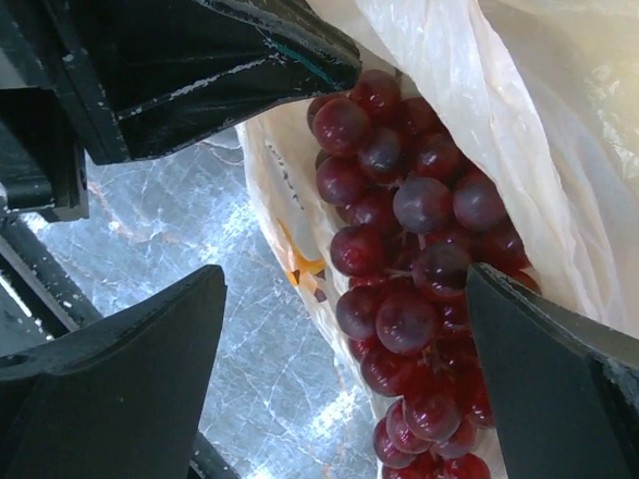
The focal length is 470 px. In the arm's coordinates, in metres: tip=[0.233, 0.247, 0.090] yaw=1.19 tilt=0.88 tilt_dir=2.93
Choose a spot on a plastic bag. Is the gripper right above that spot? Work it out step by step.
Plastic bag: pixel (610, 70)
Spot straight below the gripper: (360, 264)
Offset right in the image ≈ 0.100 m
Offset up in the image ≈ 0.080 m
Image right, in the arm's axes = (cos(yaw), sin(yaw)) = (cos(1.19), sin(1.19)) = (0.372, 0.928)
Image up, in the arm's axes = (-sin(yaw), cos(yaw)) = (-0.928, 0.372)
Move = offset right * image right + offset up * image up = 0.100 * (0.372, 0.928) + 0.080 * (-0.928, 0.372) = (-0.037, 0.123) m
Goal = tip + move = (0.233, 0.247) + (-0.037, 0.123) = (0.196, 0.370) m
Length of the move = sqrt((-0.037)^2 + 0.123^2) = 0.128 m
Lined up (within 0.02 m)? 0.128 >= 0.02, so no
